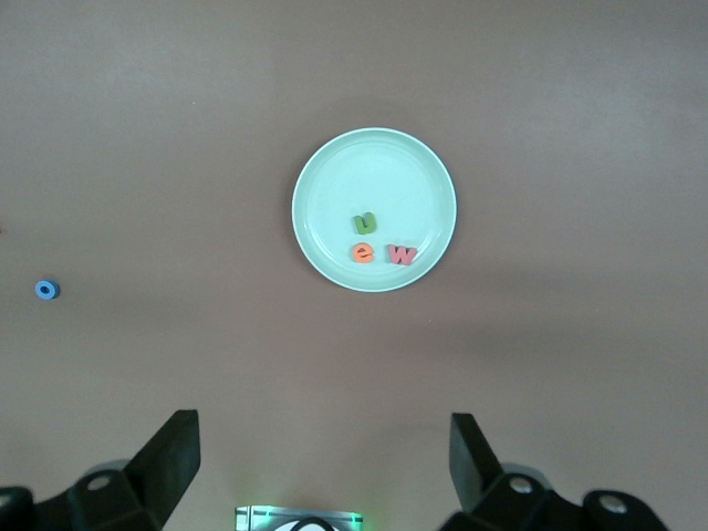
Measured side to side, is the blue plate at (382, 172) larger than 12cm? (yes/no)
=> yes
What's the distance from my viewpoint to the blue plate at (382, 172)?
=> approx. 51.8cm
